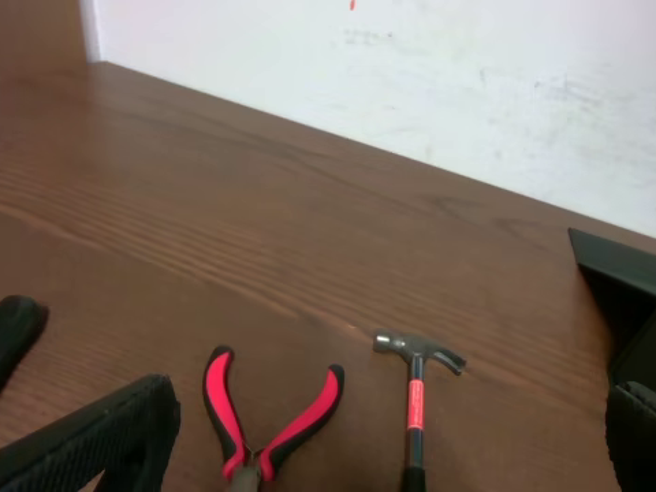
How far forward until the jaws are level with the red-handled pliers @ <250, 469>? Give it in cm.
8cm
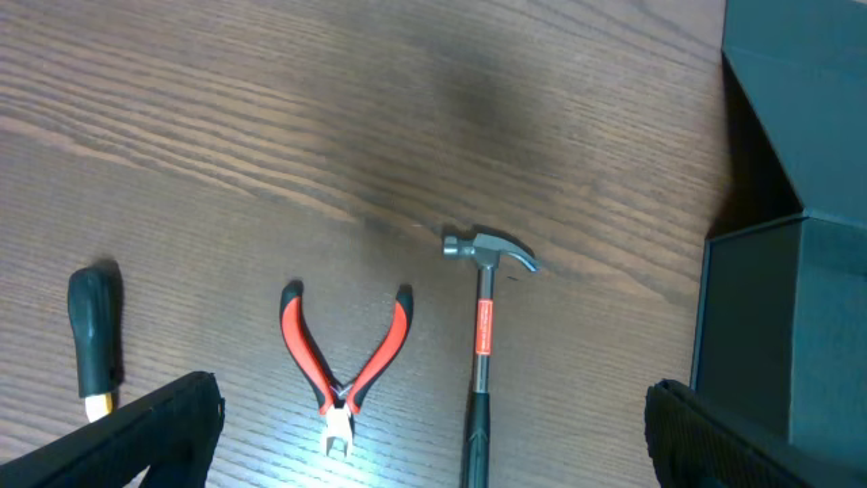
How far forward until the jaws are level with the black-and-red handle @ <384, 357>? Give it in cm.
15cm
